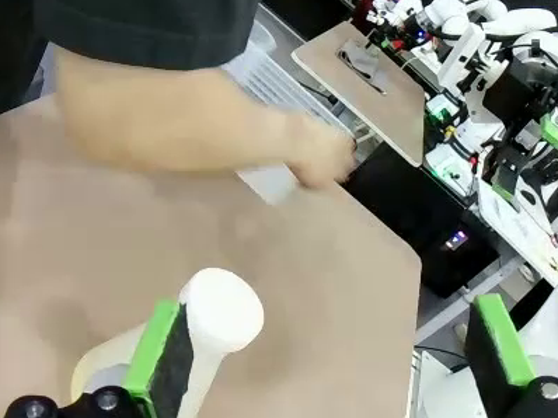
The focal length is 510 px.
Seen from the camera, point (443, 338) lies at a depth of 8.8 feet.
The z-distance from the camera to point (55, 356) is 1.2 feet.
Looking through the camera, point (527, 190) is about 8.3 feet away.
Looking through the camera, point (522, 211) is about 7.0 feet away.
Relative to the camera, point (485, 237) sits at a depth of 8.7 feet.
